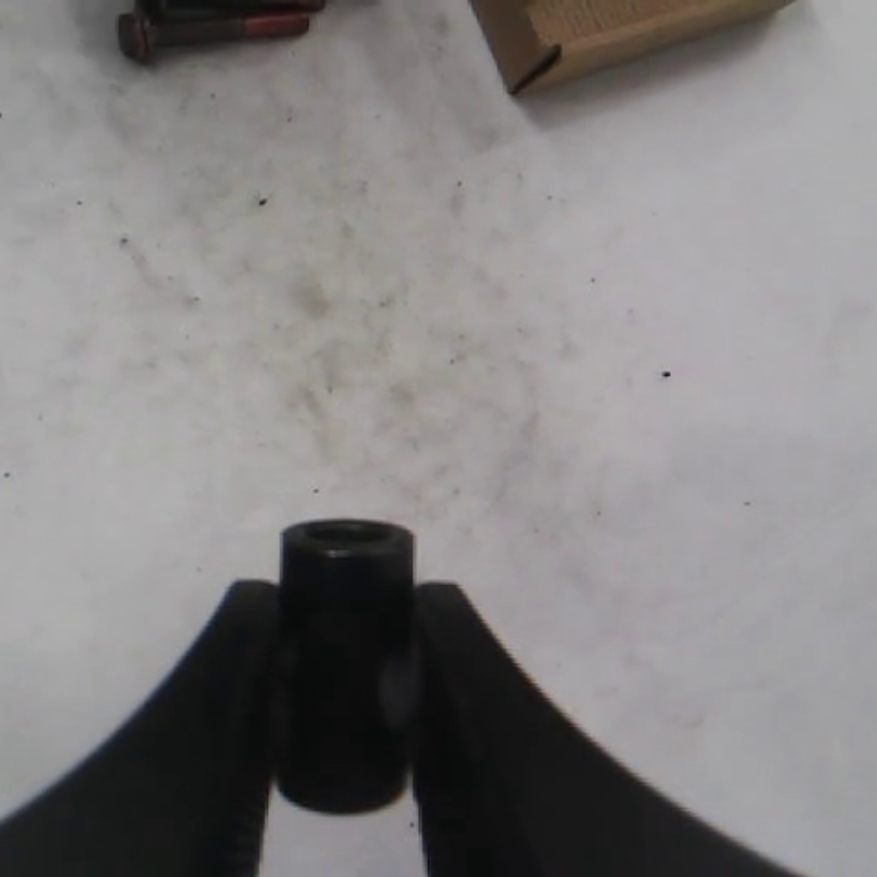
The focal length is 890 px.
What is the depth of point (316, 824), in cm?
31.9
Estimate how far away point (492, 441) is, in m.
0.356
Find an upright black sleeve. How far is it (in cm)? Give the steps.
Position in the image: (346, 669)
Endpoints: (348, 519), (348, 813)
Size in the image = 813 − 519 = 294 px
True size ≈ 3.6 cm
Distance = focal length × true size / size in the image = 890 × 3.6 / 294 = 10.9 cm
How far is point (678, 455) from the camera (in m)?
0.373
